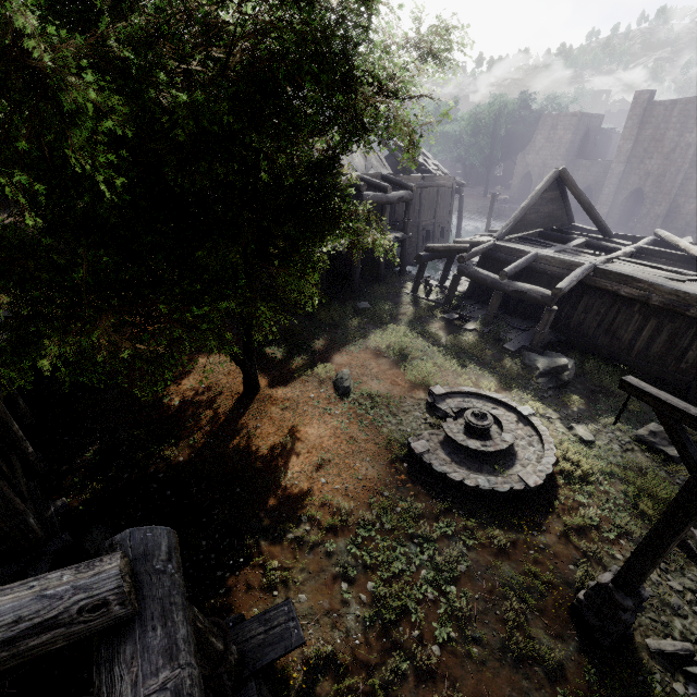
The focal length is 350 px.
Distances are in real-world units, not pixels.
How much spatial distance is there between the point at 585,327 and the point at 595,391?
3346mm

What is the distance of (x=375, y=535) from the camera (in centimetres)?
777

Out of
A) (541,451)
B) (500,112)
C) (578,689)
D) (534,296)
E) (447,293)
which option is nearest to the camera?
(578,689)

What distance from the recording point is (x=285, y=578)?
272 inches

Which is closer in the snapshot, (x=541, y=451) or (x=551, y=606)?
(x=551, y=606)

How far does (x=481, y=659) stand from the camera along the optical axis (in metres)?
6.00

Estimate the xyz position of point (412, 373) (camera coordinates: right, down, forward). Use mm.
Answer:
(2368, 911, 12953)

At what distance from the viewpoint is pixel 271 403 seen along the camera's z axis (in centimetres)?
1127

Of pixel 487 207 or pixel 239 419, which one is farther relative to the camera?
pixel 487 207

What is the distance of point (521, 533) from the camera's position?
8.00 metres

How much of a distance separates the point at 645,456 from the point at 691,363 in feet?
16.1

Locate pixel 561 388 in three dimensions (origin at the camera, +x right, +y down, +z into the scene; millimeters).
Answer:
(7866, 1469, 12875)

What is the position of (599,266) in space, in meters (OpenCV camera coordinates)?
(10.04, -3.29, 13.94)

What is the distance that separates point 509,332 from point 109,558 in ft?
52.1

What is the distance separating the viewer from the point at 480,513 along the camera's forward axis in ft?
27.1

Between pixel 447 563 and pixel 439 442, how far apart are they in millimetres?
3199

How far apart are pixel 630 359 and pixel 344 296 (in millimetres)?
12870

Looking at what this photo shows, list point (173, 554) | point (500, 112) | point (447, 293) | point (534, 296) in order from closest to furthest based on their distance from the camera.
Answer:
1. point (173, 554)
2. point (534, 296)
3. point (447, 293)
4. point (500, 112)

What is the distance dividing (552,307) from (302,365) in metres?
10.00

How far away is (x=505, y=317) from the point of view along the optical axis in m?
16.7

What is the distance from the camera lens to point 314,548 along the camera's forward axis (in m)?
7.46

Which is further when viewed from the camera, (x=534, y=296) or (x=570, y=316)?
(x=570, y=316)

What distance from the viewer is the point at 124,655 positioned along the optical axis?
211 cm
